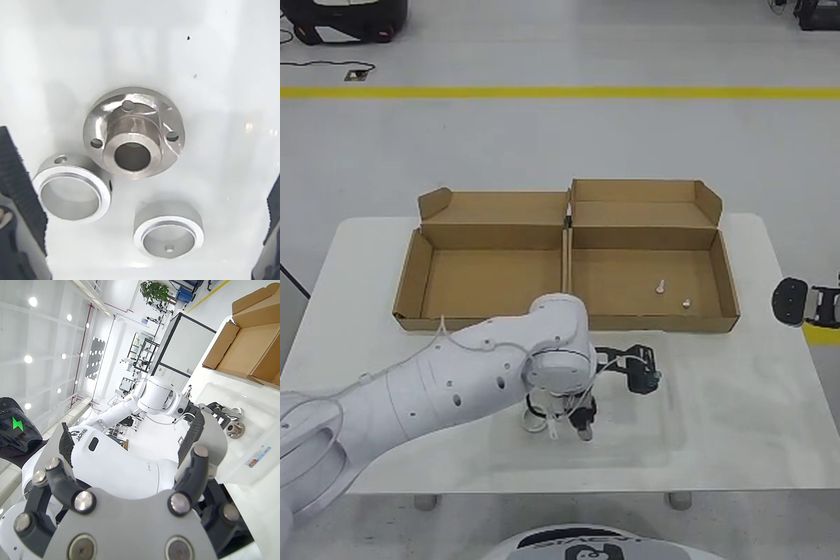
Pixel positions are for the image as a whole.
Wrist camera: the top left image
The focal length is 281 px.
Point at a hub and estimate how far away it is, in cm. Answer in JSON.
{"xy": [134, 135], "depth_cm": 13.3}
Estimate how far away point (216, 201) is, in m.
0.191
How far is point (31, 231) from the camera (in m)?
0.088
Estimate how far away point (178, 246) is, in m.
0.206
